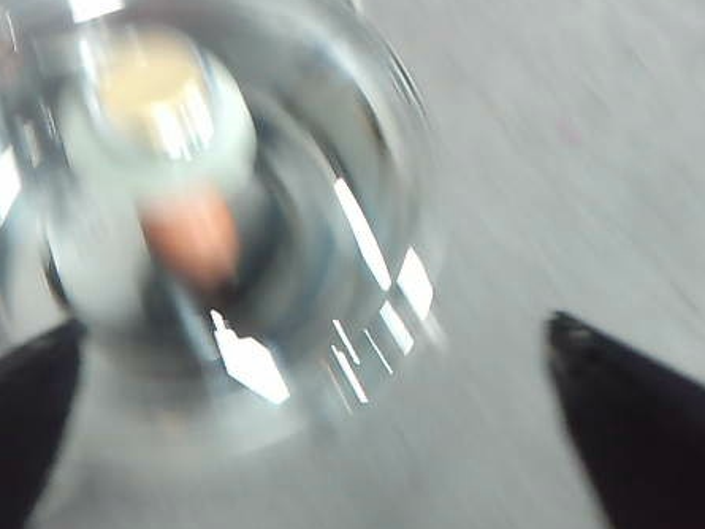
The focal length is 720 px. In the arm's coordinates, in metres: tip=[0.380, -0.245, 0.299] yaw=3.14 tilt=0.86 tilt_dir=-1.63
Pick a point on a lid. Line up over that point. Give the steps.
Lid: pixel (319, 130)
Going straight down, the gripper lands at: (282, 502)
Offset right in the picture ≈ 0.016 m
Offset up in the picture ≈ 0.178 m
Picture right, in the arm's axes = (cos(yaw), sin(yaw)) = (cos(3.14), sin(3.14)) = (-1.000, 0.002)
Picture up, in the arm's axes = (-sin(yaw), cos(yaw)) = (-0.002, -1.000)
Move = offset right · picture right + offset up · picture up = 0.016 · (-1.000, 0.002) + 0.178 · (-0.002, -1.000) = (-0.016, -0.178) m
Goal = tip + move = (0.380, -0.245) + (-0.016, -0.178) = (0.364, -0.423) m
Length of the move = √((-0.016)² + (-0.178)²) = 0.179 m
Lined up before moving (within 0.02 m)? 0.179 ≥ 0.02, so no
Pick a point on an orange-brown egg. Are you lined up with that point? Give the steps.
Orange-brown egg: pixel (192, 239)
Going straight down, the gripper lands at: (282, 502)
Offset right in the picture ≈ -0.048 m
Offset up in the picture ≈ 0.114 m
Picture right, in the arm's axes = (cos(yaw), sin(yaw)) = (cos(3.14), sin(3.14)) = (-1.000, 0.002)
Picture up, in the arm's axes = (-sin(yaw), cos(yaw)) = (-0.002, -1.000)
Move = offset right · picture right + offset up · picture up = -0.048 · (-1.000, 0.002) + 0.114 · (-0.002, -1.000) = (0.048, -0.114) m
Goal = tip + move = (0.380, -0.245) + (0.048, -0.114) = (0.428, -0.359) m
Length of the move = √(0.048² + (-0.114)²) = 0.124 m
Lined up (within 0.02 m)? 0.124 ≥ 0.02, so no
